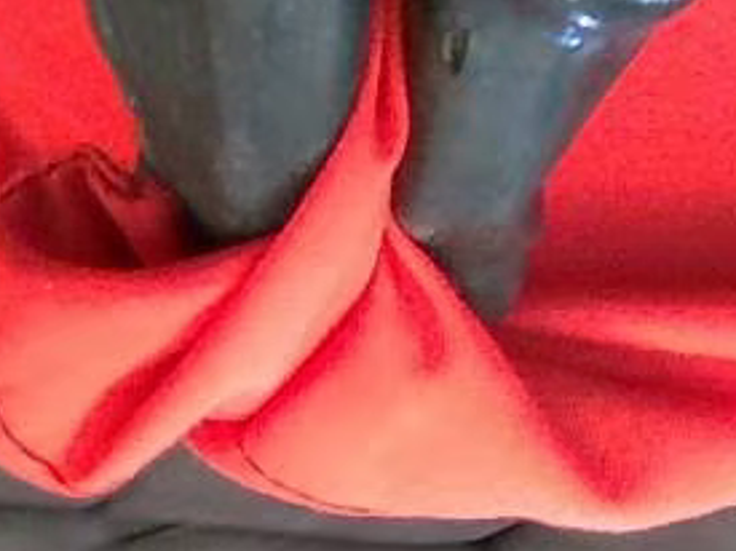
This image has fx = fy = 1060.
Estimate the camera's range to the fabric @ (311,354).
=> roughly 8.4 cm
Estimate the camera's range to the surface at (461,498).
=> roughly 9.6 cm
Estimate the camera's range to the surface at (440,485).
=> roughly 9.5 cm
Estimate the camera's range to the surface at (137,391).
=> roughly 8.3 cm
